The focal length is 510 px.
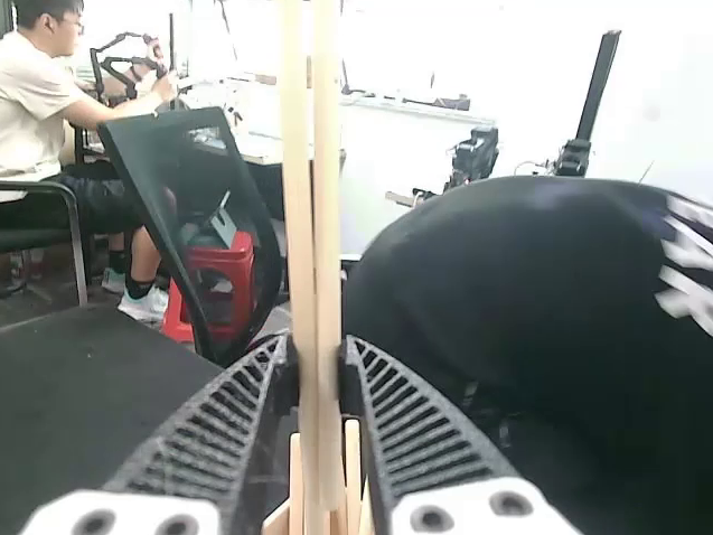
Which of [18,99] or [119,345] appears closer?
[119,345]

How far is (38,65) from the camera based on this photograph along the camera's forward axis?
118.2 cm

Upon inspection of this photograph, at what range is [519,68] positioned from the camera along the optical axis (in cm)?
182.7

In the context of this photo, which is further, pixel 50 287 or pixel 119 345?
pixel 50 287

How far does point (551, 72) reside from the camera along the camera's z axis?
1.755 metres

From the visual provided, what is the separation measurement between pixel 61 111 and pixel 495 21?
1.458 metres

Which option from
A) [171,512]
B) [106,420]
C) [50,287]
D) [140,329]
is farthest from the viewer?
[50,287]

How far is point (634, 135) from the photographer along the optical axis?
1555mm

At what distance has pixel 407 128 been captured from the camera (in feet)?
6.894

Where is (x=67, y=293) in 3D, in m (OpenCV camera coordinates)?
(-0.901, 0.082, 1.582)

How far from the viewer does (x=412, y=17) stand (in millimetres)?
1981

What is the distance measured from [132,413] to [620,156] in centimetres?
159.4

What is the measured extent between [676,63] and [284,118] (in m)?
1.711

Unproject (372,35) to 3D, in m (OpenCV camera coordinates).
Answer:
(0.064, -0.947, 2.065)

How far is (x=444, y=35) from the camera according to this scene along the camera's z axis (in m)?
1.948

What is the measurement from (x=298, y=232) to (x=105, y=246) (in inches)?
63.02

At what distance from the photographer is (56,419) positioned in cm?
44.5

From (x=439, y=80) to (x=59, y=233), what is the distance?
144.9 centimetres

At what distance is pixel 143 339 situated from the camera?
571 mm

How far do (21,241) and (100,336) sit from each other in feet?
3.169

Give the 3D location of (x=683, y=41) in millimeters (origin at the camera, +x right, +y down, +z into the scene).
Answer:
(914, -631, 1420)

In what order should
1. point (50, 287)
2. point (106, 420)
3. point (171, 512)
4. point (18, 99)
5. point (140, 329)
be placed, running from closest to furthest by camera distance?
point (171, 512) → point (106, 420) → point (140, 329) → point (18, 99) → point (50, 287)

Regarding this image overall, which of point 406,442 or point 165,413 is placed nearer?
point 406,442
